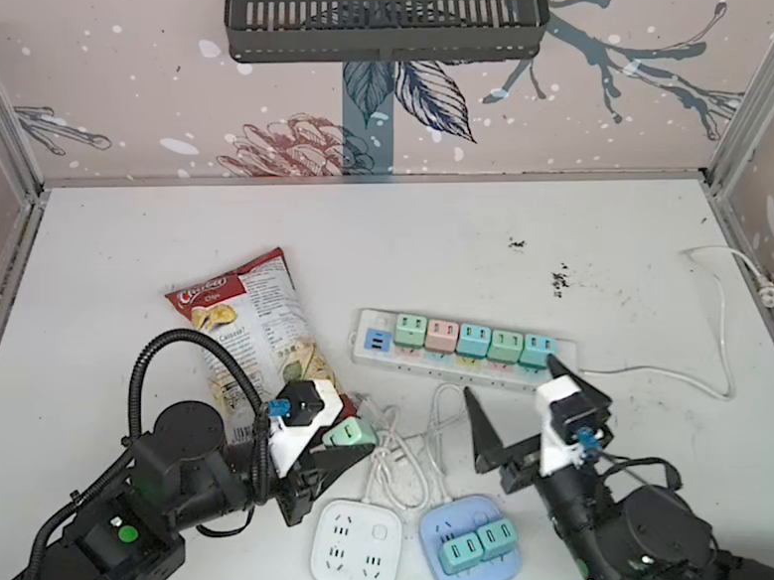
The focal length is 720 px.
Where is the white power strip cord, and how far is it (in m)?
(772, 296), 1.104 m
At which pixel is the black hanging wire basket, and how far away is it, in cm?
(281, 8), 95.6 cm
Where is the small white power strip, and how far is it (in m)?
(434, 243), 1.133 m
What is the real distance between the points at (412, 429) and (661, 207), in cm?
59.8
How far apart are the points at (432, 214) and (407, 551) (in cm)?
55.3
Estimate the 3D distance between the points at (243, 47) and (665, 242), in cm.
72.0
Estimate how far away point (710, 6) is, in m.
1.037
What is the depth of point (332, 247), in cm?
113.1
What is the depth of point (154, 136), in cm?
122.0
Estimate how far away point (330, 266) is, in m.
1.107
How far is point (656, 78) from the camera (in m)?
1.137
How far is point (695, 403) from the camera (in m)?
0.960
